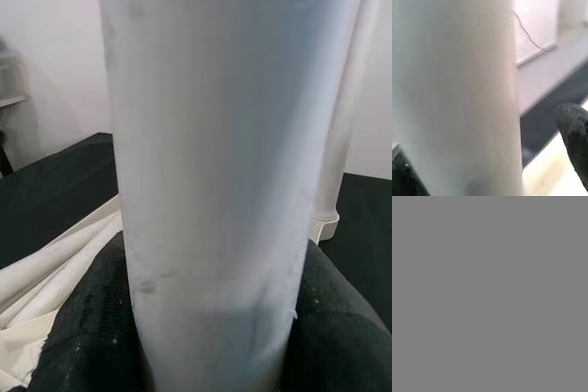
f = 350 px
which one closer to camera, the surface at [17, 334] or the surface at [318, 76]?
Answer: surface at [318, 76]
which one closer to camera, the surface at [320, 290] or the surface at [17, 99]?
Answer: surface at [320, 290]
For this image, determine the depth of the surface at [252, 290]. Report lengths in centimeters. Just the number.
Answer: 6
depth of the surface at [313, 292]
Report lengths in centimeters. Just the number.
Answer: 6
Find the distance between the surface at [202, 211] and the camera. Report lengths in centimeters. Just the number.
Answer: 6
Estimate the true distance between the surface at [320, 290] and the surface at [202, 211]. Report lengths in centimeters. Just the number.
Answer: 3
